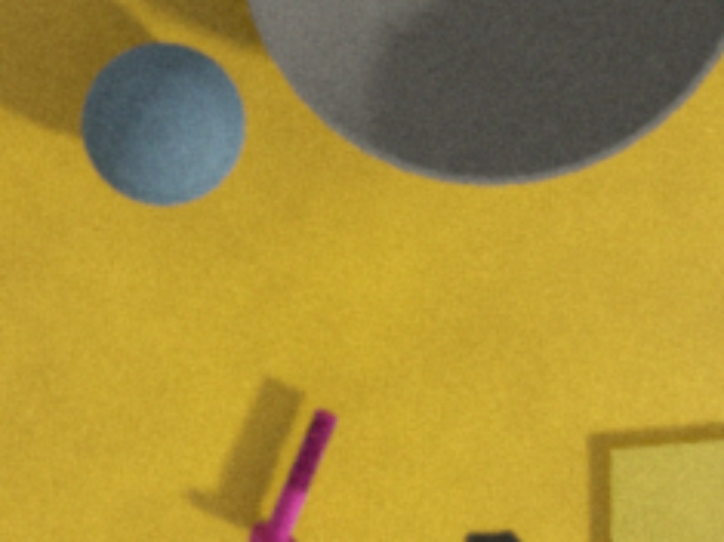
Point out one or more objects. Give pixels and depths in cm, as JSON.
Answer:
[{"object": "bolt", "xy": [294, 494], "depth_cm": 44.2}, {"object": "ball", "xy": [161, 124], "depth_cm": 35.6}, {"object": "tile", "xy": [676, 506], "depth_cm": 48.1}]

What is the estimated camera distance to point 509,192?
0.442 meters

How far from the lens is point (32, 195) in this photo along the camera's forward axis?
410 mm

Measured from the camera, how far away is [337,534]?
0.466 m

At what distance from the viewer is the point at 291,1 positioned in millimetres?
387

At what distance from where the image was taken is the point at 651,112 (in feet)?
1.313

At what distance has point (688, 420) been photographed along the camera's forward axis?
1.571ft
